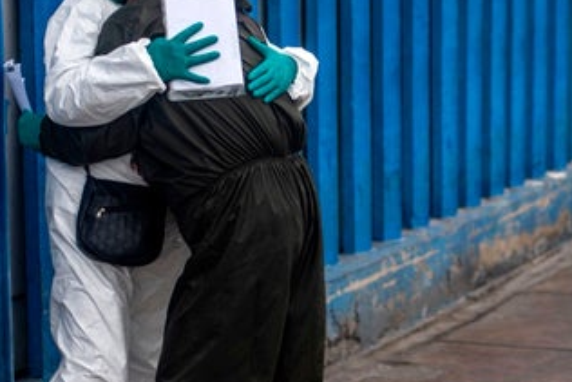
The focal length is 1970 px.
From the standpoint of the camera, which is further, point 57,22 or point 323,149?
point 323,149

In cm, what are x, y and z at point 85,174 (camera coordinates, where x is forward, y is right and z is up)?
(542, -55, 4)

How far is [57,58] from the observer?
527 centimetres

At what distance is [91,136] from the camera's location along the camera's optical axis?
5216 mm

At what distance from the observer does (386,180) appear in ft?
27.2

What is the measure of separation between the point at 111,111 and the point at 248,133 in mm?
361

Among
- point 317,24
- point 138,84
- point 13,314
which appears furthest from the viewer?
point 317,24

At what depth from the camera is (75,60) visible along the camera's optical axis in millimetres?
5230

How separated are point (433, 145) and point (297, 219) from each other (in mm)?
3739

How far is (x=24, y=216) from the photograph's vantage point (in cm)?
603

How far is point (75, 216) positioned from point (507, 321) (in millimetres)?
3495

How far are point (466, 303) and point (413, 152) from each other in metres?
0.79

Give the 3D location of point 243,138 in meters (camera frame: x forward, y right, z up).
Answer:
(5.11, -0.11, 0.14)

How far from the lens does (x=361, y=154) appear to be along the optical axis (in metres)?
8.07

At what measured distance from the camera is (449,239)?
345 inches

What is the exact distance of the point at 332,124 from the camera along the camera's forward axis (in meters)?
7.83

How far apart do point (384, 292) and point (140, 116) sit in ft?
10.2

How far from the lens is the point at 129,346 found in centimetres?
561

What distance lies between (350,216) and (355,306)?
38 centimetres

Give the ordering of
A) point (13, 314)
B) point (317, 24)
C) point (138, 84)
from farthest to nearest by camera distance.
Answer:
1. point (317, 24)
2. point (13, 314)
3. point (138, 84)

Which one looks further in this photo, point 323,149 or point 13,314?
point 323,149

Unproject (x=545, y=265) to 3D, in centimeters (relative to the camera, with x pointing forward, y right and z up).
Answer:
(969, 128, -37)
